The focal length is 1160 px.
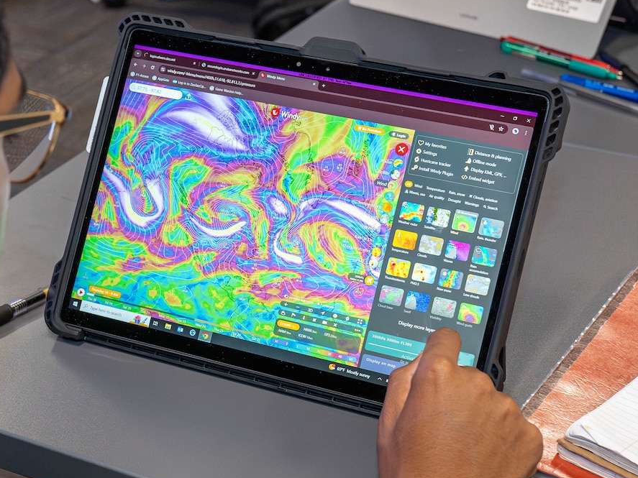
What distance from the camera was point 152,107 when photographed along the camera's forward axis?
2.96 ft

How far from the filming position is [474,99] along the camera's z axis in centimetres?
85

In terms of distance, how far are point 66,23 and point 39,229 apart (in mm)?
2376

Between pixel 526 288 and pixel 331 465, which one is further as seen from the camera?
pixel 526 288

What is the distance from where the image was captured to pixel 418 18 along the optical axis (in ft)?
4.84

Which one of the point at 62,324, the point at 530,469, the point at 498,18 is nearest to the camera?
the point at 530,469

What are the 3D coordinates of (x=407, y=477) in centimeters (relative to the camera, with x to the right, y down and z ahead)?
(5, 15, 74)

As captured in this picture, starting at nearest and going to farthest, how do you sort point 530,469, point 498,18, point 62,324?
1. point 530,469
2. point 62,324
3. point 498,18

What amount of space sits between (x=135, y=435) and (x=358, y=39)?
749 mm

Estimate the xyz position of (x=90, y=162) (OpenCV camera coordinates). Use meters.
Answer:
(-0.18, -0.06, 0.89)

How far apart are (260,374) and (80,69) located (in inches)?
88.4

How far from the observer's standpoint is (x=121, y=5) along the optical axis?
3.41 metres

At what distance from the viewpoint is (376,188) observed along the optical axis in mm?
858

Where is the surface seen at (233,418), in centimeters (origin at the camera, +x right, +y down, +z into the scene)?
(-6, 13, 82)

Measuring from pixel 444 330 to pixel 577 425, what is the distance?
0.11 m

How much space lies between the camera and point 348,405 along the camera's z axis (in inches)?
32.8

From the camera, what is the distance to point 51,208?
3.51 feet

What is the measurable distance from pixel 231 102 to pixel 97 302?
0.19m

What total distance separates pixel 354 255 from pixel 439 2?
69 cm

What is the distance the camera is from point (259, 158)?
88 centimetres

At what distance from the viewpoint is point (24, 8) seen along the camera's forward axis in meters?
3.39

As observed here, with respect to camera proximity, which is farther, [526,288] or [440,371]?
[526,288]
